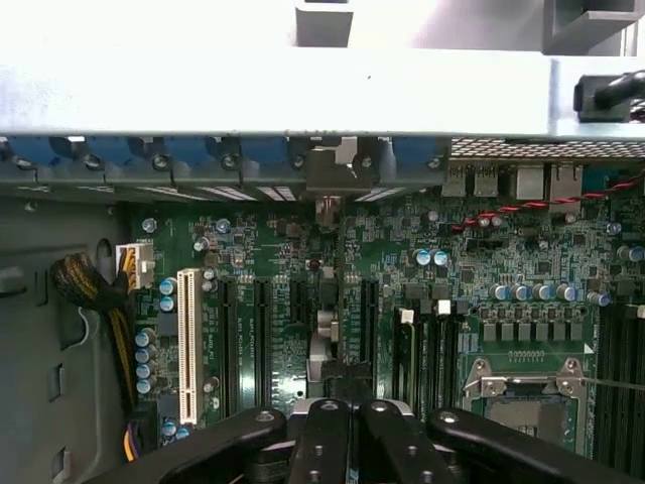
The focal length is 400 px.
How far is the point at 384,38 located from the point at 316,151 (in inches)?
6.18

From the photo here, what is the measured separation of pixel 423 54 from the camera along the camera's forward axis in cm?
7.7

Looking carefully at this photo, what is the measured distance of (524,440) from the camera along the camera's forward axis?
0.087 meters

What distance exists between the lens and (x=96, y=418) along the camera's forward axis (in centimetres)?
20.2

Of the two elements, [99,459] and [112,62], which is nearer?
[112,62]

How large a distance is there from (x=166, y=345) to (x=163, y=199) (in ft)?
0.282

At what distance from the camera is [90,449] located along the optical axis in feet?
0.647

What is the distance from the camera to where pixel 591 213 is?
233mm

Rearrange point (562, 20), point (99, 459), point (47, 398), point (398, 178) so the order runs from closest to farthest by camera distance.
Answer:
point (398, 178) → point (47, 398) → point (99, 459) → point (562, 20)

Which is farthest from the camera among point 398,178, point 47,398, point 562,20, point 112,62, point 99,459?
point 562,20

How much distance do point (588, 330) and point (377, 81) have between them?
234 mm

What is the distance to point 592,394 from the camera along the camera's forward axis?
0.783ft

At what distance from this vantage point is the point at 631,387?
23.6 centimetres

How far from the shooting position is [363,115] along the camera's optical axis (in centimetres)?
7.8

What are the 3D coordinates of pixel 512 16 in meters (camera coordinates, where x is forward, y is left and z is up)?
(0.238, -0.116, 0.140)

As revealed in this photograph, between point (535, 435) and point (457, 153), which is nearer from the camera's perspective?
point (457, 153)

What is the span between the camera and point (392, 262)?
231mm

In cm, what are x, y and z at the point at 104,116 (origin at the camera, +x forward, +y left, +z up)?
(7.6, 4.2, 2.5)

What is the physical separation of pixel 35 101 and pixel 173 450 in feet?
0.248

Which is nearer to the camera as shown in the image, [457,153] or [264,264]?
[457,153]

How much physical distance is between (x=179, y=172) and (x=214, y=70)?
0.049m

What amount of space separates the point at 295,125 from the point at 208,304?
0.172m

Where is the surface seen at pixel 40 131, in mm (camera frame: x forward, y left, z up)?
(77, 55, 23)
